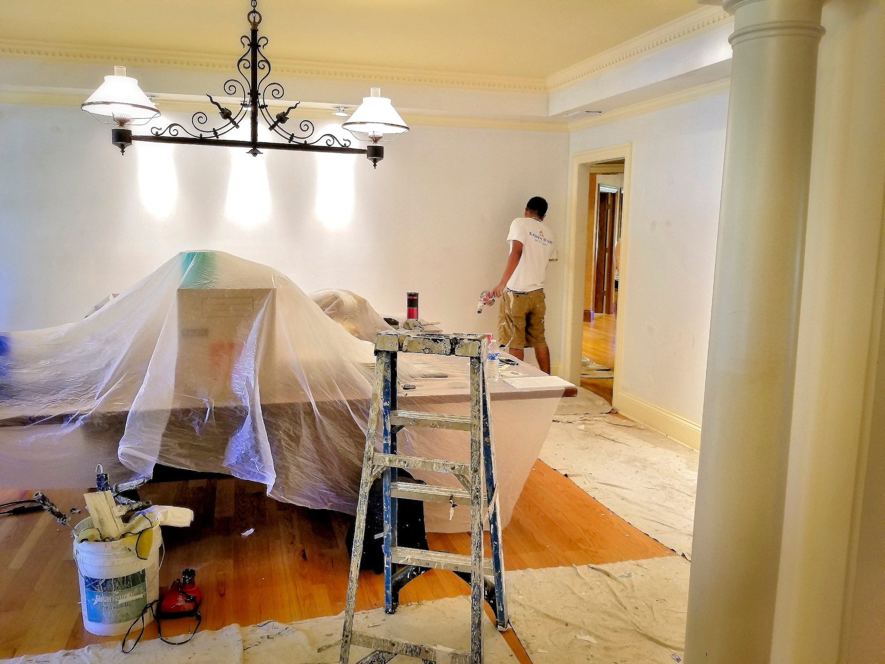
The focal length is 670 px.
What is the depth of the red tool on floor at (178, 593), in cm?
222.1
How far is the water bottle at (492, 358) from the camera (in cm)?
289.3
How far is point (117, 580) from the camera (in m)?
2.086
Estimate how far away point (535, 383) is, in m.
2.799
